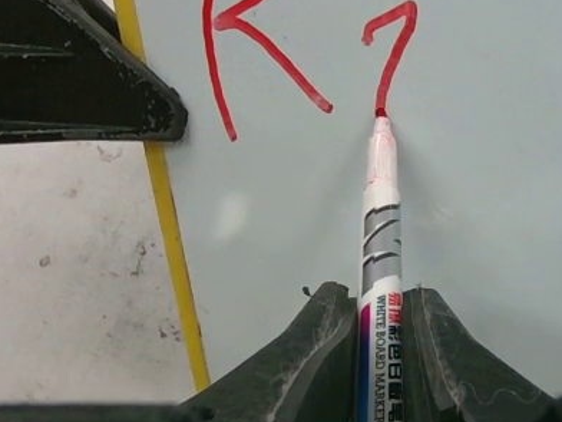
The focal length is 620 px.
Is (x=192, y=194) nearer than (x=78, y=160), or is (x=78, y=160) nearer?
(x=192, y=194)

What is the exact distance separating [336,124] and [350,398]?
9.2 centimetres

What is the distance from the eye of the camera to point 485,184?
0.584 ft

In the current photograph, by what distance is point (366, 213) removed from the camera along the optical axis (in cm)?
15.0

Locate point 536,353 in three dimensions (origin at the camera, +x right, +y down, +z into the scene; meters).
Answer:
(0.085, 0.047, 0.194)

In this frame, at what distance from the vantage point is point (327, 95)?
182 mm

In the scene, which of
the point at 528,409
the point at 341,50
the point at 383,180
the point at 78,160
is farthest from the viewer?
the point at 78,160

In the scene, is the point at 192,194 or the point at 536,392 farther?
the point at 192,194

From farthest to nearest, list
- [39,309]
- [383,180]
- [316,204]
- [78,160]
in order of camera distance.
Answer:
[78,160]
[39,309]
[316,204]
[383,180]

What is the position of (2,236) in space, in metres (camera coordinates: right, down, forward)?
(-0.168, 0.016, 0.416)

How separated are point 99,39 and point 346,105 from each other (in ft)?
0.230

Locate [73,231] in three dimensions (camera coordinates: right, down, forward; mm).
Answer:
(-122, 13, 402)

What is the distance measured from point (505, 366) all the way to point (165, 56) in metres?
0.140

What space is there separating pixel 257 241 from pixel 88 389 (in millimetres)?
189

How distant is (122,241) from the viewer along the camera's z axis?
38.9 cm

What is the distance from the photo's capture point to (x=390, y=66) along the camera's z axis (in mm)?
173

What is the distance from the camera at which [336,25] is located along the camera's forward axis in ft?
0.567

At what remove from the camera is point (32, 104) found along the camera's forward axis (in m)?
0.189

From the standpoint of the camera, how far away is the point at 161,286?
14.43 inches

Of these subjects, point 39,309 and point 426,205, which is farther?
point 39,309

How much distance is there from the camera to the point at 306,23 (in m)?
0.175

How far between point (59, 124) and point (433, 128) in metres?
0.107

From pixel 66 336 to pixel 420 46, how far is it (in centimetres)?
27.8
